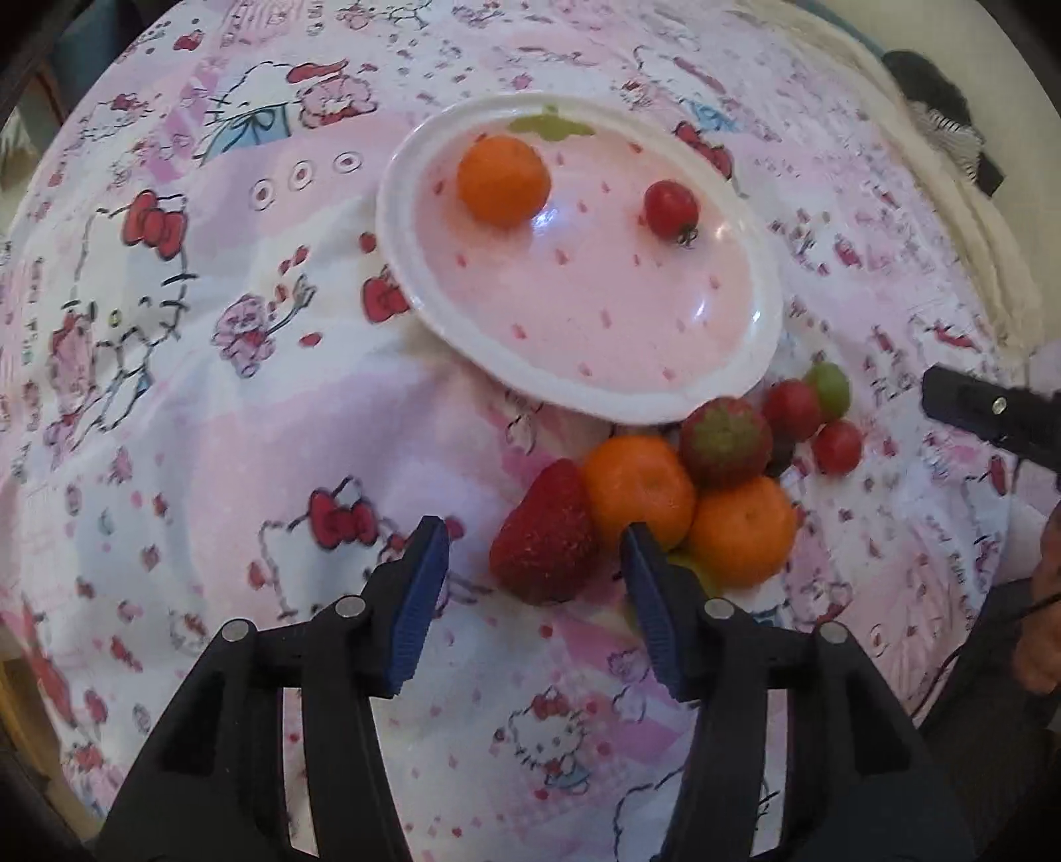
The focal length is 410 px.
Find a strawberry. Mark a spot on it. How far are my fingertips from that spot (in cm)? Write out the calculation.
Where the fingertips would meet: at (532, 532), depth ≈ 13.1 cm
Strawberry: at (546, 534), depth ≈ 10.7 cm
Ahead = object depth − fingertip depth = 10.7 − 13.1 = -2.4 cm
Right of the fingertips ≈ 0.4 cm
Down from the fingertips ≈ -0.6 cm
Total distance = √(ahead² + right² + down²) = √((-2.4)² + 0.4² + (-0.6)²) = 2.5 cm
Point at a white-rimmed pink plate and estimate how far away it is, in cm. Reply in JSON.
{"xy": [412, 279], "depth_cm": 13.2}
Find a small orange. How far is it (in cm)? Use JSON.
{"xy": [638, 489], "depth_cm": 12.3}
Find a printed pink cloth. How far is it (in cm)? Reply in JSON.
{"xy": [199, 398], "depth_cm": 10.6}
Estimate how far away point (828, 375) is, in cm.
17.3
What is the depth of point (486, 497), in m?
0.14
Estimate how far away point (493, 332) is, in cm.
15.2
